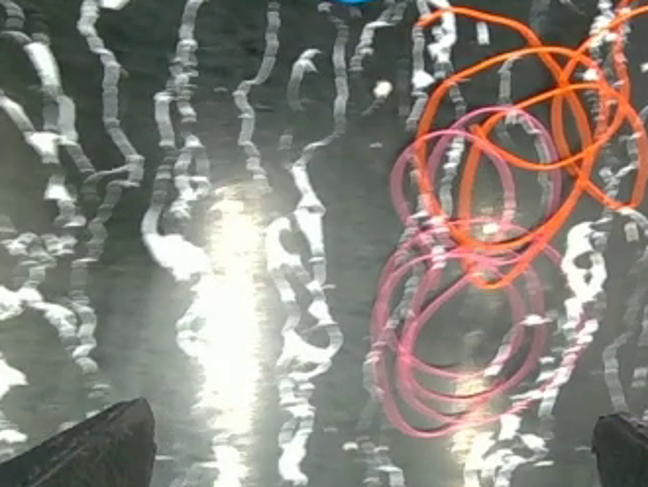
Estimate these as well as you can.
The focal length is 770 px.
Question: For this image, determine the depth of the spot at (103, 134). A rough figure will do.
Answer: approx. 33 cm

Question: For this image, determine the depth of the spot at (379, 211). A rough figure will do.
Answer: approx. 37 cm

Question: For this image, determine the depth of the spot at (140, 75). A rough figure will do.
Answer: approx. 34 cm

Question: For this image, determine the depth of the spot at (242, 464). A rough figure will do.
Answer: approx. 37 cm

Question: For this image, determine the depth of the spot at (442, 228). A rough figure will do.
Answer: approx. 38 cm

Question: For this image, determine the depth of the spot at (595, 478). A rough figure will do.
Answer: approx. 43 cm

